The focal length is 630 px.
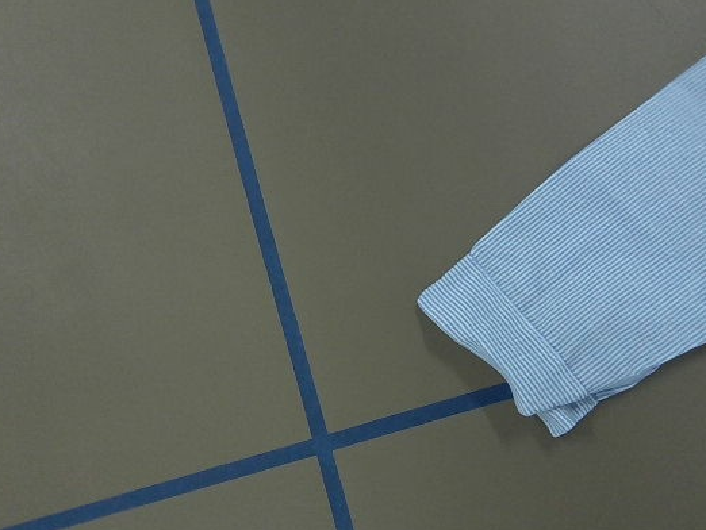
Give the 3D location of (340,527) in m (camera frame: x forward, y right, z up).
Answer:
(0.367, -0.008, -0.155)

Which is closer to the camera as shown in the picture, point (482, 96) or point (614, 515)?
point (614, 515)

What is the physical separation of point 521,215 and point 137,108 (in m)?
0.260

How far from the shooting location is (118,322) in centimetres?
40.2

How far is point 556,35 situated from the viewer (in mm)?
401

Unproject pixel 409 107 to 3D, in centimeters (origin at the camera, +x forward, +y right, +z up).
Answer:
(40.4, 3.6, 10.1)

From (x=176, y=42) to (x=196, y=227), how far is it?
12.8 centimetres

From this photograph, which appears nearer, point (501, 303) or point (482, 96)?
point (501, 303)

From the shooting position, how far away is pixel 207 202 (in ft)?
1.339

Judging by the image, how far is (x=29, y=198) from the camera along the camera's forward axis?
42.2cm

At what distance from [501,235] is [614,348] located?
3.65 inches

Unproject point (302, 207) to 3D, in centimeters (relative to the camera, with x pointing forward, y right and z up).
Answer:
(40.1, -3.2, 3.6)

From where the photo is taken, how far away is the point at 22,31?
1.451ft

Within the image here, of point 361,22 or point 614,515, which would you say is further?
point 361,22

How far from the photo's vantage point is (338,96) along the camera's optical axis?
0.410 m

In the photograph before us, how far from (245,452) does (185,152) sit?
195 mm

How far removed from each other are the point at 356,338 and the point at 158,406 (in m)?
0.129

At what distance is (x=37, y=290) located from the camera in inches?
16.18

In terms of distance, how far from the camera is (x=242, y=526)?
37.3 cm

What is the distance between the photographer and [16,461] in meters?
0.394

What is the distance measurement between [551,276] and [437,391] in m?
0.097
